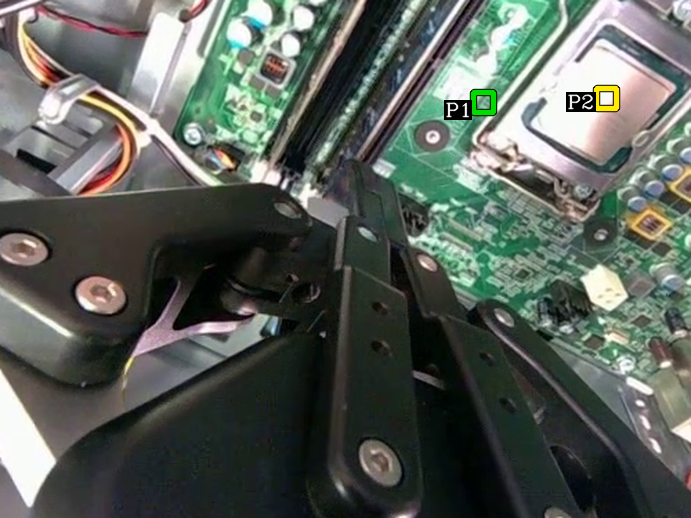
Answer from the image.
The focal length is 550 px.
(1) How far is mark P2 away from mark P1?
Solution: Best guess: 3.7 centimetres.
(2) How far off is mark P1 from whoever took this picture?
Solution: It's 18.2 centimetres away.
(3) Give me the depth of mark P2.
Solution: Looks like 17.1 centimetres.
